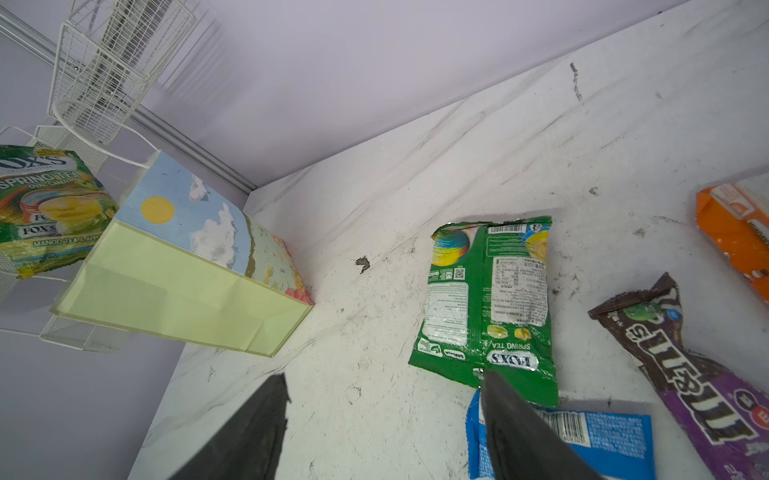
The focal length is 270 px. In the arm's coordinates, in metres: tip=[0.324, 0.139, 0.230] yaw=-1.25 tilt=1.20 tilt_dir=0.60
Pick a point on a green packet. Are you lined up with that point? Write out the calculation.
Green packet: at (487, 312)
Spot straight below the gripper: (519, 420)
Error right in the image ≈ 0.002 m
Error up in the image ≈ 0.079 m
Image right, in the arm's axes = (cos(yaw), sin(yaw)) = (cos(-1.25), sin(-1.25)) = (0.315, -0.949)
Image up, in the arm's axes = (-sin(yaw), cos(yaw)) = (0.949, 0.315)
Move = error right × image right + error up × image up = 0.002 × (0.315, -0.949) + 0.079 × (0.949, 0.315) = (0.076, 0.023) m
New position = tip + move = (0.324, 0.139) + (0.076, 0.023) = (0.400, 0.162) m
Length of the move = √(0.076² + 0.023²) = 0.079 m
Lined up (within 0.02 m)? 0.079 ≥ 0.02, so no
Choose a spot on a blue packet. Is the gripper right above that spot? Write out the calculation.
Blue packet: at (610, 439)
Spot straight below the gripper: (519, 420)
Error right in the image ≈ 0.060 m
Error up in the image ≈ -0.014 m
Image right, in the arm's axes = (cos(yaw), sin(yaw)) = (cos(-1.25), sin(-1.25)) = (0.315, -0.949)
Image up, in the arm's axes = (-sin(yaw), cos(yaw)) = (0.949, 0.315)
Move = error right × image right + error up × image up = 0.060 × (0.315, -0.949) + (-0.014) × (0.949, 0.315) = (0.006, -0.061) m
New position = tip + move = (0.324, 0.139) + (0.006, -0.061) = (0.330, 0.078) m
Length of the move = √(0.006² + (-0.061)²) = 0.061 m
Lined up (within 0.02 m)? 0.061 ≥ 0.02, so no
